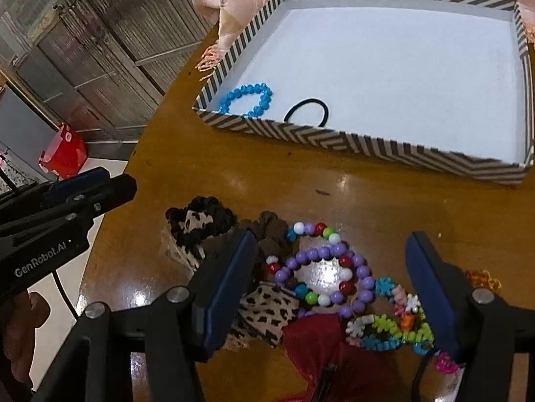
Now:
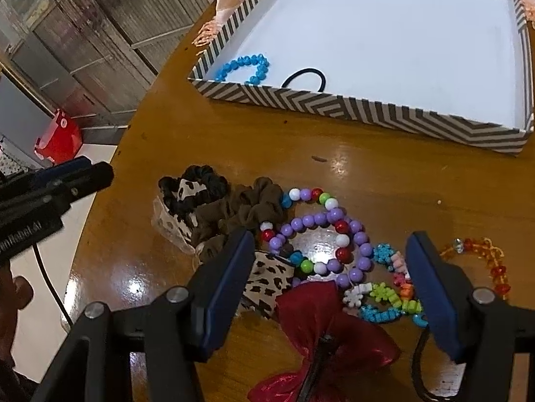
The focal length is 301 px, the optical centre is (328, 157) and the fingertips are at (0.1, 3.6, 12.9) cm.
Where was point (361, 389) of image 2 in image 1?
out of view
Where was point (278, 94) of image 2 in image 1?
[281, 128]
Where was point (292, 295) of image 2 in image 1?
[297, 325]
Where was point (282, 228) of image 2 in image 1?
[287, 261]
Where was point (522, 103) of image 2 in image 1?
[522, 135]
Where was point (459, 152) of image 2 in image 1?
[460, 184]
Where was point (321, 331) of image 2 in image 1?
[325, 359]
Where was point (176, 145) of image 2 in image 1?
[182, 174]
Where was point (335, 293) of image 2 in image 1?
[338, 324]
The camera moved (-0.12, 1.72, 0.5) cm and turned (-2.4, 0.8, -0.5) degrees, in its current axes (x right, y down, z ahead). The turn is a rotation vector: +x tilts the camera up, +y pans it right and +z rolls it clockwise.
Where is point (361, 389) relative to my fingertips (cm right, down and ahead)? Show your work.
Same point in image 1: out of view, so can't triangulate
Estimated depth ≈ 15.2 cm
Right of the camera ≈ 2.2 cm
Down from the camera ≈ 15.1 cm
Offset = (right, down, depth) − fingertips = (2.2, 15.1, 15.2) − (0.1, 3.6, 12.9) = (2.1, 11.5, 2.3) cm
Between the fingers? no
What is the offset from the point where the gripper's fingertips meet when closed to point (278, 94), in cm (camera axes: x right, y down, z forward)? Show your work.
Same point in image 1: (281, 128)
Lens distortion: small
Corrected for the turn = (281, 128) rotated by (2.4, -0.8, 0.5) degrees = (277, 115)
Disparity in y = 115 − 94 = 21 px
Pixels from centre = 115 − 157 = -42 px
Depth = (focal length × move down − pixels from centre × move ahead) / disparity = (301 × 1.72 − (-42) × 0.5) / 21 = (517.72 − (-21)) / 21 = 538.72 / 21 = 25.7 cm
Right of the camera ≈ -4.4 cm
Down from the camera ≈ -5.5 cm
Offset = (right, down, depth) − fingertips = (-4.4, -5.5, 25.7) − (0.1, 3.6, 12.9) = (-4.5, -9.1, 12.8) cm
Between the fingers? no
